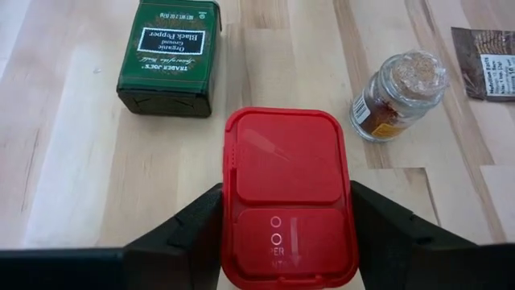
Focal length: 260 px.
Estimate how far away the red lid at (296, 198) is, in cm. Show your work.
Actual size: about 4.6 cm
Opposite edges: (222, 198), (351, 198)
Size in the image = 351 - 222 = 129 px
Depth = focal length * actual size / size in the image = 260 * 4.6 / 129 = 9.3 cm
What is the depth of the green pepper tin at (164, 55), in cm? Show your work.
Actual size: about 5.8 cm
Opposite edges: (125, 50), (213, 62)
Size in the image = sqrt((213 - 125)^2 + (62 - 50)^2) = 89 px
Depth = focal length * actual size / size in the image = 260 * 5.8 / 89 = 16.9 cm
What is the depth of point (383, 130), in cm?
17.5
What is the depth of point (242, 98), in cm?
19.7
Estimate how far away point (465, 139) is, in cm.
19.9
